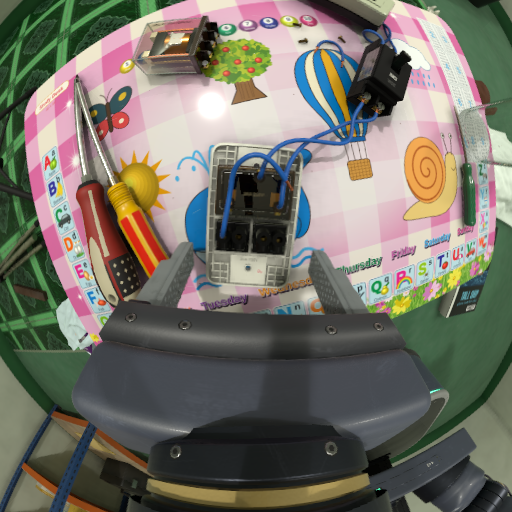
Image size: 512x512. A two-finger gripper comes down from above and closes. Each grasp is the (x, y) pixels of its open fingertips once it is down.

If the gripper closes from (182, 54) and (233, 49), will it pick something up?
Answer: Yes

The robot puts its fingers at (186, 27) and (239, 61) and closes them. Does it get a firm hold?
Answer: No

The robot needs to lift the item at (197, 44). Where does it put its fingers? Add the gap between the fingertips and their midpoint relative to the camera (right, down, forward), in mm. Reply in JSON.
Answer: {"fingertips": [[188, 50], [227, 50]], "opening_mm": 34, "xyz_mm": [-40, -172, 121]}

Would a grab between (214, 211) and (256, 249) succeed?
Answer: No

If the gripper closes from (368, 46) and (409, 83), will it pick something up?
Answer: No

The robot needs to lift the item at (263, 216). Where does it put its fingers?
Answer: [[306, 122], [344, 163]]

